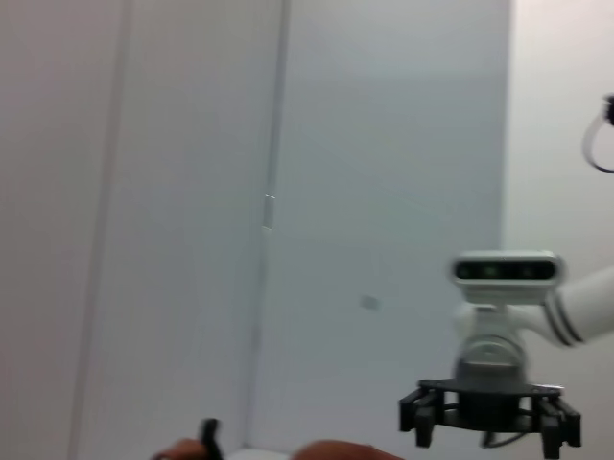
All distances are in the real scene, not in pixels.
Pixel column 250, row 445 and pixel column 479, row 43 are 0.823 metres apart.
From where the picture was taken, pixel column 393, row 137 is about 1.055 metres away.
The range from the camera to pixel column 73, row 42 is 0.651 metres.
